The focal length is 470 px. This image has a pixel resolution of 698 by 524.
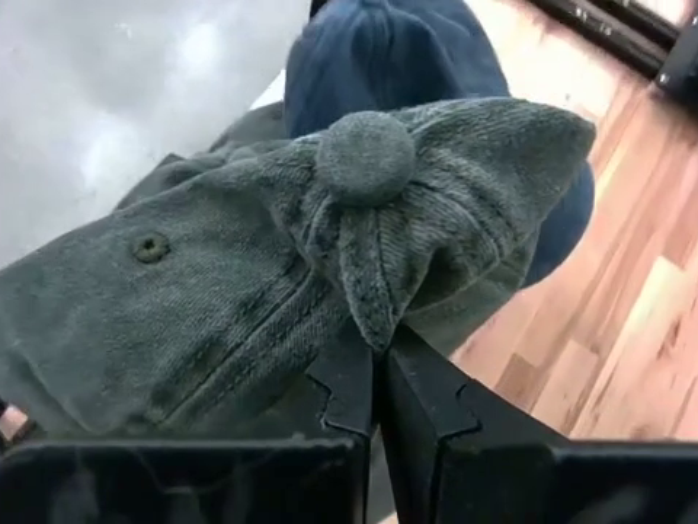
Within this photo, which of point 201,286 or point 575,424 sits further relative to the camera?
point 575,424

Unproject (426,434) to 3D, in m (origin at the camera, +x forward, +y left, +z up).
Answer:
(0.066, -0.011, -0.024)

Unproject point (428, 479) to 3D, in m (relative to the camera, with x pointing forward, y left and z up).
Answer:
(0.067, -0.011, -0.031)

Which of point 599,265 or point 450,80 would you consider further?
point 599,265

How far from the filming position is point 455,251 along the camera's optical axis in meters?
0.095

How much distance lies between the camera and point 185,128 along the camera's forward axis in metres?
1.390

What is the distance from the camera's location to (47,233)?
125.0cm

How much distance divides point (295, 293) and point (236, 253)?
19mm

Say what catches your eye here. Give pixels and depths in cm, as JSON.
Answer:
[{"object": "top button", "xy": [365, 155], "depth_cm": 9.5}]

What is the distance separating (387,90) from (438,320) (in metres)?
0.176

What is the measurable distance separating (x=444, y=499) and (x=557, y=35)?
0.674m

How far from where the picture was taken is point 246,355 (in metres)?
0.102

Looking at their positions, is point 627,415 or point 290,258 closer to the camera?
point 290,258

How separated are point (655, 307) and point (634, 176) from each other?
0.511 ft

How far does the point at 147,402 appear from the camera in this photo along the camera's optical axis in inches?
4.07

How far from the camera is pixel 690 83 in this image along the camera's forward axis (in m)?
0.582

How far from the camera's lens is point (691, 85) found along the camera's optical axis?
0.582m

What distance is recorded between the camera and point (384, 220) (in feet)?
0.312
